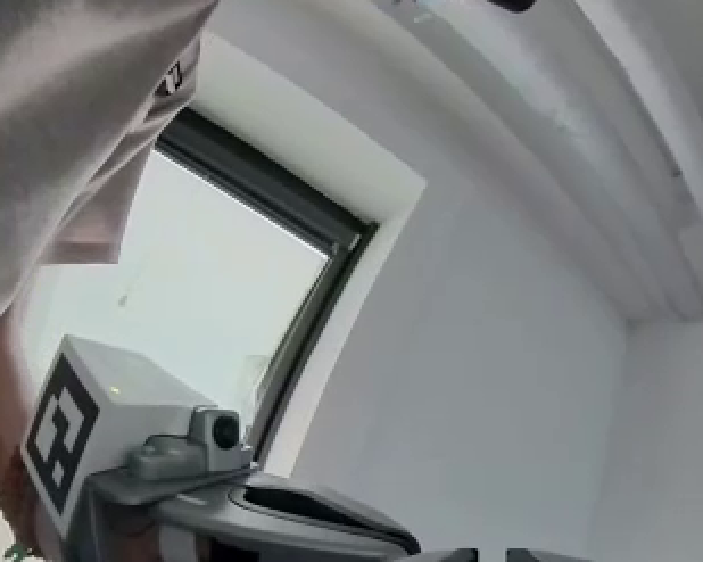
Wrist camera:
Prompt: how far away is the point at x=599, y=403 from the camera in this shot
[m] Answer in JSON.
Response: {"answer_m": 0.905}

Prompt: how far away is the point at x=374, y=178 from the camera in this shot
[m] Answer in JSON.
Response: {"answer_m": 0.916}

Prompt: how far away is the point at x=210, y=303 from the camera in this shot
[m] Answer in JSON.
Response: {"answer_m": 1.033}

